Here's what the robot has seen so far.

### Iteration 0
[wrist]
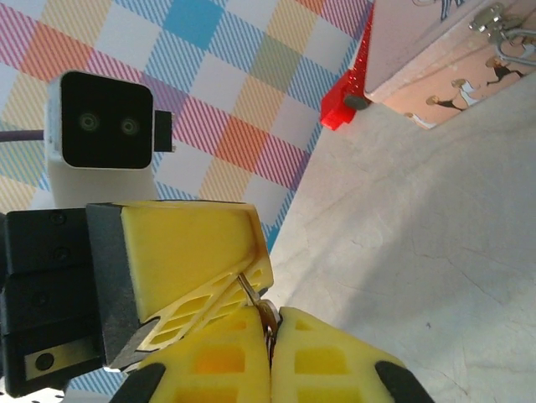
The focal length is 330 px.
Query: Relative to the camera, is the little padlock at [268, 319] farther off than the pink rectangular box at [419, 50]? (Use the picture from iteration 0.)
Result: No
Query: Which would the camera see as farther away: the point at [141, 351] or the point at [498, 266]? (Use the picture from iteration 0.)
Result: The point at [498, 266]

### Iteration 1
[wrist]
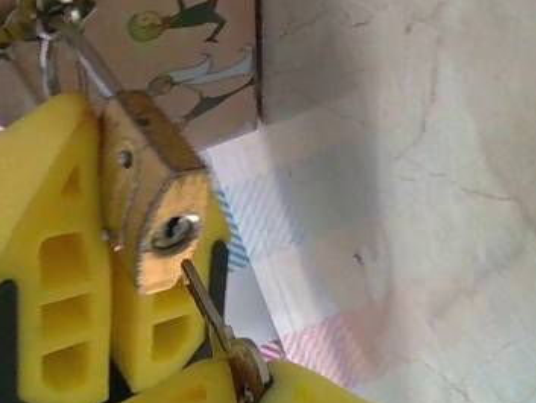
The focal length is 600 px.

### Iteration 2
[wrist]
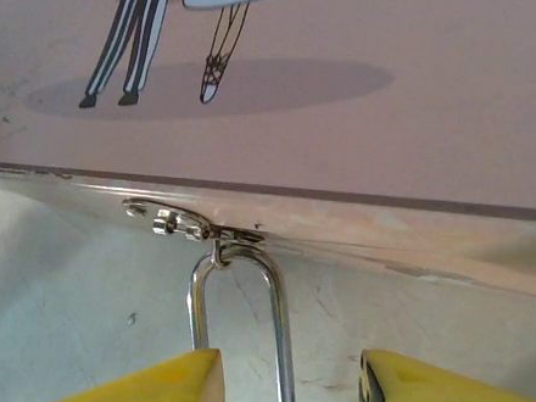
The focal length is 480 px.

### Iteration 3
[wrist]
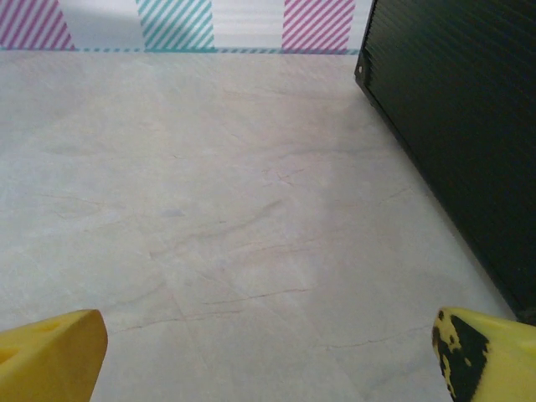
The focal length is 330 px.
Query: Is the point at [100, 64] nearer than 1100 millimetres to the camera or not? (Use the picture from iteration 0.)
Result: Yes
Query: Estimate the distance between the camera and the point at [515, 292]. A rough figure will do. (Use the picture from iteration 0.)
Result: 224 millimetres
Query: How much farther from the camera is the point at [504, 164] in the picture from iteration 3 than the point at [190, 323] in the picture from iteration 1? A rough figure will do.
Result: 31 millimetres
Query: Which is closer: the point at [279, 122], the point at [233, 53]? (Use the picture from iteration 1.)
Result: The point at [233, 53]
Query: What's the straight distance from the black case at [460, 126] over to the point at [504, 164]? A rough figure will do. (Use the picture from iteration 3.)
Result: 40 millimetres
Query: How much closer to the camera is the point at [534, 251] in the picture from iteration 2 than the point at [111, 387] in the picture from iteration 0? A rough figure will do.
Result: 534 millimetres
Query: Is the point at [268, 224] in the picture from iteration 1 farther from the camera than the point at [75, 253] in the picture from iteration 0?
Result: Yes
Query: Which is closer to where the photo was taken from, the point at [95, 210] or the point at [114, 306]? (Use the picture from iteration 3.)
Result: The point at [114, 306]
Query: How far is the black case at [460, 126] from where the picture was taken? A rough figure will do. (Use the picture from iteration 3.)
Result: 198 millimetres
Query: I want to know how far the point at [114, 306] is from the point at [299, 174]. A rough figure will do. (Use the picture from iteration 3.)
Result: 154 millimetres
